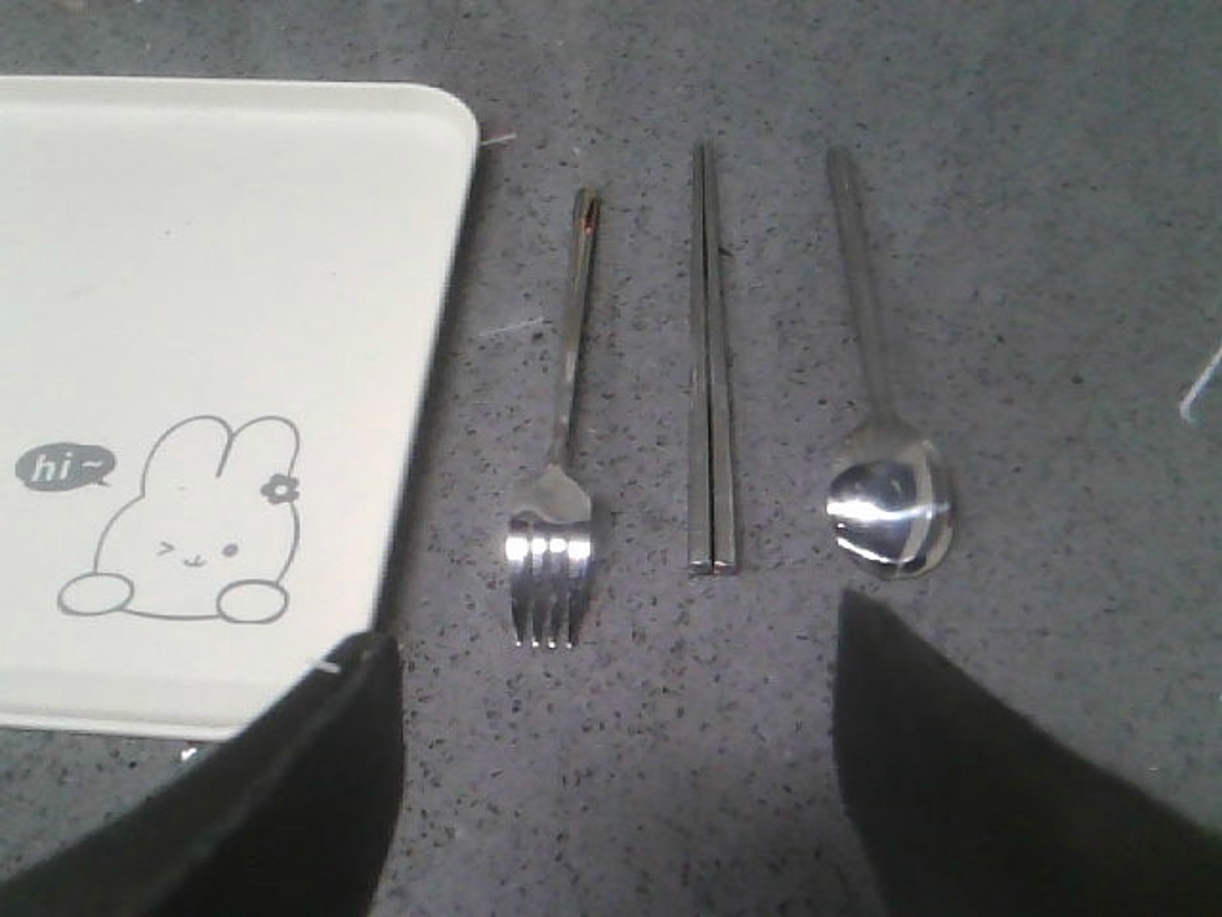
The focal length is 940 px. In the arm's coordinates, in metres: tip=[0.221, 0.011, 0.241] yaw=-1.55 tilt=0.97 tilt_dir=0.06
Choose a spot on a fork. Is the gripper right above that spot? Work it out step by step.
Fork: at (548, 549)
Where the gripper would land: (664, 894)
Offset right in the image ≈ -0.029 m
Offset up in the image ≈ 0.091 m
Image right, in the arm's axes = (cos(yaw), sin(yaw)) = (cos(-1.55), sin(-1.55)) = (0.021, -1.000)
Image up, in the arm's axes = (-sin(yaw), cos(yaw)) = (1.000, 0.021)
Move = offset right · image right + offset up · image up = -0.029 · (0.021, -1.000) + 0.091 · (1.000, 0.021) = (0.090, 0.031) m
Target = tip + move = (0.221, 0.011) + (0.090, 0.031) = (0.311, 0.042) m
Length of the move = √(0.090² + 0.031²) = 0.095 m
Lined up (within 0.02 m)? 0.095 ≥ 0.02, so no
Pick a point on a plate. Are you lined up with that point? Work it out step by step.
Plate: at (226, 249)
Where the gripper would land: (664, 894)
Offset right in the image ≈ -0.152 m
Offset up in the image ≈ 0.220 m
Image right, in the arm's axes = (cos(yaw), sin(yaw)) = (cos(-1.55), sin(-1.55)) = (0.021, -1.000)
Image up, in the arm's axes = (-sin(yaw), cos(yaw)) = (1.000, 0.021)
Move = offset right · image right + offset up · image up = -0.152 · (0.021, -1.000) + 0.220 · (1.000, 0.021) = (0.217, 0.157) m
Target = tip + move = (0.221, 0.011) + (0.217, 0.157) = (0.438, 0.168) m
Length of the move = √(0.217² + 0.157²) = 0.268 m
Lined up (within 0.02 m)? 0.268 ≥ 0.02, so no
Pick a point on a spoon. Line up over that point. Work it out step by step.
Spoon: at (888, 495)
Where the gripper would land: (664, 894)
Offset right in the image ≈ 0.072 m
Offset up in the image ≈ 0.108 m
Image right, in the arm's axes = (cos(yaw), sin(yaw)) = (cos(-1.55), sin(-1.55)) = (0.021, -1.000)
Image up, in the arm's axes = (-sin(yaw), cos(yaw)) = (1.000, 0.021)
Move = offset right · image right + offset up · image up = 0.072 · (0.021, -1.000) + 0.108 · (1.000, 0.021) = (0.110, -0.070) m
Target = tip + move = (0.221, 0.011) + (0.110, -0.070) = (0.331, -0.059) m
Length of the move = √(0.110² + (-0.070)²) = 0.130 m
Lined up before the move (within 0.02 m)? 0.130 ≥ 0.02, so no
